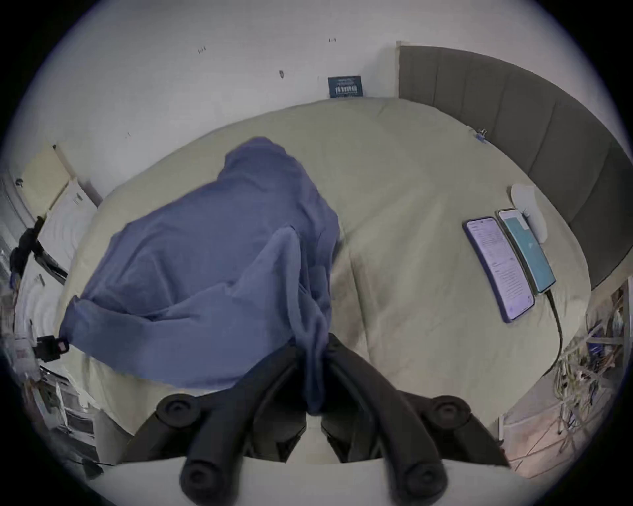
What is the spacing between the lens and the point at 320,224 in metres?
0.241

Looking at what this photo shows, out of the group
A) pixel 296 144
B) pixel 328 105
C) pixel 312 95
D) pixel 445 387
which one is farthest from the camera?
pixel 312 95

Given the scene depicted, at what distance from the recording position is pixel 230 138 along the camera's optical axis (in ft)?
1.842

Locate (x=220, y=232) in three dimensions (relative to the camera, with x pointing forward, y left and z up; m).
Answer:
(0.262, 0.147, 0.032)

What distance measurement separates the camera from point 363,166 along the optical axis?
0.319m

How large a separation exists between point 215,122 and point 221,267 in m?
0.952

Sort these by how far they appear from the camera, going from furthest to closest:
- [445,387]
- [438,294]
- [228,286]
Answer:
[228,286] > [438,294] > [445,387]

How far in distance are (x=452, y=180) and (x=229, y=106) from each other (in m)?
1.010

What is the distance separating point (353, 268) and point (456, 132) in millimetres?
507

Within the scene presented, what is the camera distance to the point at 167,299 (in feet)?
0.690

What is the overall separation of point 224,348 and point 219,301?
57 mm

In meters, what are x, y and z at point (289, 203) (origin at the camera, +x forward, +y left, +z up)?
(0.269, 0.039, 0.073)

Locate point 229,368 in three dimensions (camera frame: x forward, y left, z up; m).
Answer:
(0.162, 0.092, -0.123)

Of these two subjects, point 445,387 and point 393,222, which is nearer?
point 445,387

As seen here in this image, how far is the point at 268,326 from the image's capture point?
18.3 cm

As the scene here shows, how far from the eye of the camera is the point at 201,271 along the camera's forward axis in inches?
9.17

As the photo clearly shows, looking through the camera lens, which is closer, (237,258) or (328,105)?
(237,258)

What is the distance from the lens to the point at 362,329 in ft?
0.590

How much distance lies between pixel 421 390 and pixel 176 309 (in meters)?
0.306

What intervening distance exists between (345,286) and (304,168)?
24.6 cm

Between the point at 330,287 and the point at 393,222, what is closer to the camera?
the point at 330,287

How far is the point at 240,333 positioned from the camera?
0.183 m

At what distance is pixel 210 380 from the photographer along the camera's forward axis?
0.152 meters
